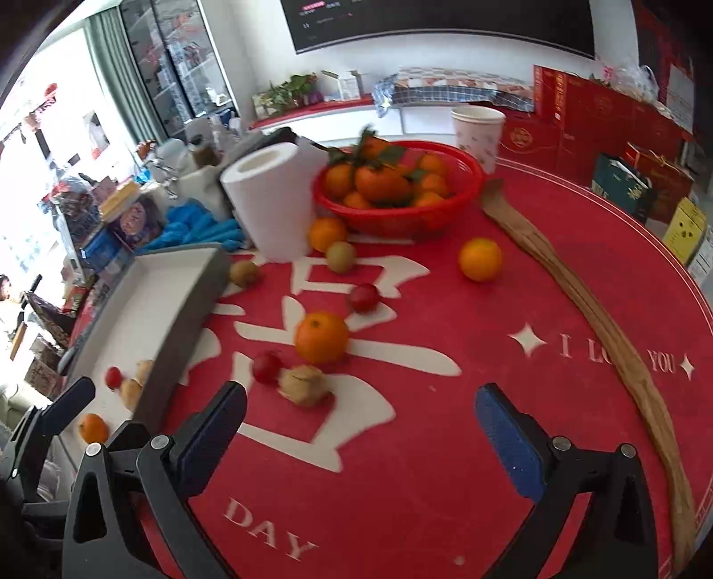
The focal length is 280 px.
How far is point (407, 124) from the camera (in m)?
1.314
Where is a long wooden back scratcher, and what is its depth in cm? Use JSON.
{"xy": [592, 314], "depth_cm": 15.5}
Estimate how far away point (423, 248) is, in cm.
24.0
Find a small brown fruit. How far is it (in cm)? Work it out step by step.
Position in the image: (340, 254)
Edge pixels: (341, 241), (341, 274)
Span in pixels = 274 - 241 = 33 px
Actual span ~ 2.8 cm
Distance = focal length * actual span / span in pixels = 280 * 2.8 / 33 = 23.8 cm
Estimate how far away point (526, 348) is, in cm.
16.4
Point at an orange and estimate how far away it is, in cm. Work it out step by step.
Position in the image: (323, 332)
Edge pixels: (294, 337), (349, 337)
Span in pixels = 349 - 294 = 55 px
Actual span ~ 3.6 cm
Distance = focal length * actual span / span in pixels = 280 * 3.6 / 55 = 18.3 cm
